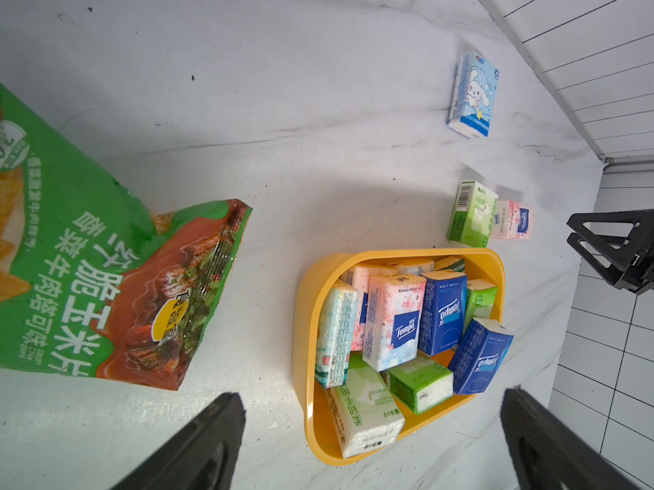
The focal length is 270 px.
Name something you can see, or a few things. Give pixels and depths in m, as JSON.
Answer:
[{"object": "snack bag", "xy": [86, 255], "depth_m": 0.136}]

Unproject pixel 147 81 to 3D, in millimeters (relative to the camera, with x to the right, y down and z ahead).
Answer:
(-109, -95, 189)

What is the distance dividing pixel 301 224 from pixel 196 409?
0.157 meters

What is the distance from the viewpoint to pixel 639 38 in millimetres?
305

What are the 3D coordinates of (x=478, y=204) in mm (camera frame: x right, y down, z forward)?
(184, -46, 310)

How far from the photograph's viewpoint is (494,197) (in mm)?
323

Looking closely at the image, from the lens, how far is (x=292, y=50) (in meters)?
0.224

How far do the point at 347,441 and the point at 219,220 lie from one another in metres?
0.177

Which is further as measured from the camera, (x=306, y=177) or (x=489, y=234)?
(x=489, y=234)

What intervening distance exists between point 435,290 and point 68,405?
0.273 meters

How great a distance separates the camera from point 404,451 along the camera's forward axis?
0.351 meters

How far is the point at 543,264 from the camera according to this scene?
1.560 ft

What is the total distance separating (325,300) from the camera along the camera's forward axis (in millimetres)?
213

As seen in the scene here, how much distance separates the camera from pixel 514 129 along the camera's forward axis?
377 millimetres

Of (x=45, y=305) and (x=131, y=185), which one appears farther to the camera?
(x=131, y=185)

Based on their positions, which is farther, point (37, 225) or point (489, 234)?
point (489, 234)

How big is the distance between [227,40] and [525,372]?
2.166ft

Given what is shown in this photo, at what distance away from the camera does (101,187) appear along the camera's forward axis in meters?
0.150
